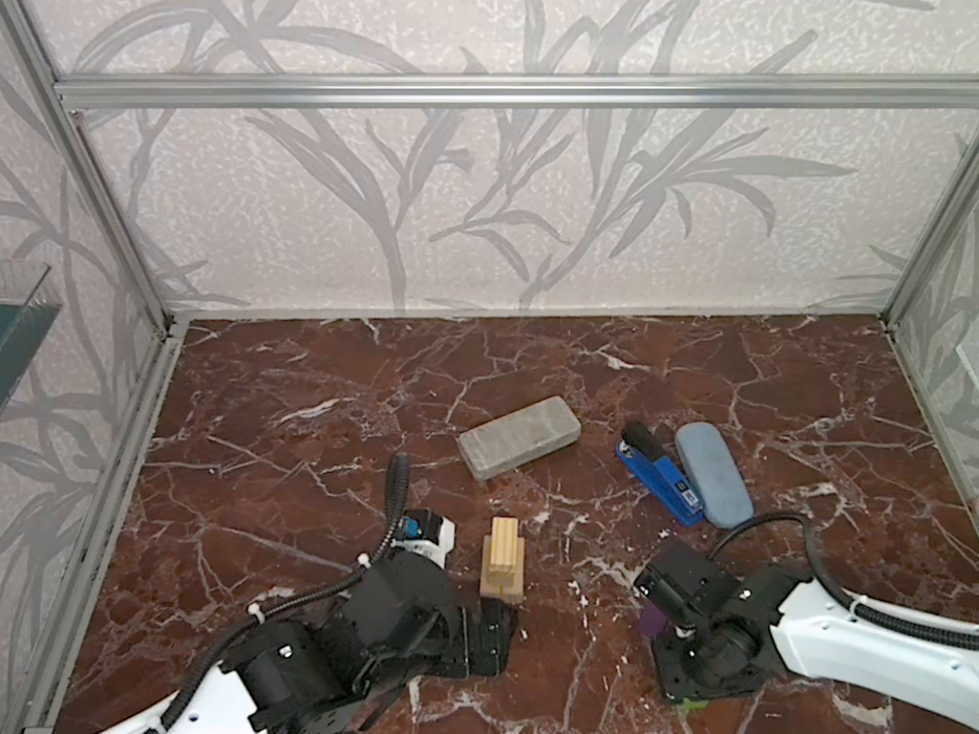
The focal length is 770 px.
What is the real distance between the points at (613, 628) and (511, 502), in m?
0.209
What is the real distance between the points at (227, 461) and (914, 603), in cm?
90.3
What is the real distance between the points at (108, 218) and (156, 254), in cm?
10.3
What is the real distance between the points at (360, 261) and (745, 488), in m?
0.660
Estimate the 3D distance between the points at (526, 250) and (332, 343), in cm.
33.7
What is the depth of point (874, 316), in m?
1.271
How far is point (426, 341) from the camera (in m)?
1.220
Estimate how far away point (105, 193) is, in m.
1.065
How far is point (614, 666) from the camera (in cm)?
88.5
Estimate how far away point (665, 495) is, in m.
1.004
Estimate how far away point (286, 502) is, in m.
1.021
